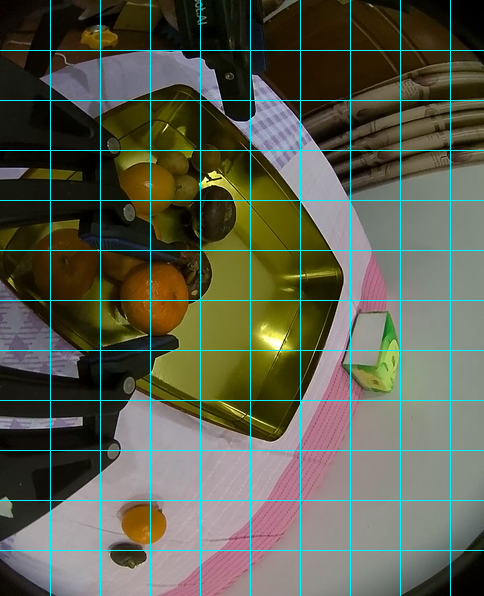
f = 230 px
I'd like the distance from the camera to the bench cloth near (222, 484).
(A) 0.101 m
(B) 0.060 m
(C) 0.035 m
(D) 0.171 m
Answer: D
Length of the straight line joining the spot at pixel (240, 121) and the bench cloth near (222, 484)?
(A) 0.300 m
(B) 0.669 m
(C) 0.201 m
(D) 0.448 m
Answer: A
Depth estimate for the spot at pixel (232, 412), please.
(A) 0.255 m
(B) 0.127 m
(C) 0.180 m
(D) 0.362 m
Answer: C
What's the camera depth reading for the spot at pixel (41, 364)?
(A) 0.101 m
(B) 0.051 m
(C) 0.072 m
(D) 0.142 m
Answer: A
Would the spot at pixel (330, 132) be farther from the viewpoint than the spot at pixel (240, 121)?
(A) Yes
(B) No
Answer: A
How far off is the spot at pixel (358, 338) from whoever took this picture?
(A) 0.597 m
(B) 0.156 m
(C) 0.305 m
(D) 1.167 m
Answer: C
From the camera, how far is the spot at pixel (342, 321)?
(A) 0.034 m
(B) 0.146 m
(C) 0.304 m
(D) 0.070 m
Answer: C
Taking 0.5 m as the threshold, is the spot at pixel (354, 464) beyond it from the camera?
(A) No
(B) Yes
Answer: A
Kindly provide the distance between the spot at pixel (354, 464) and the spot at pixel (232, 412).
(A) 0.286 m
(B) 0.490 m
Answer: A
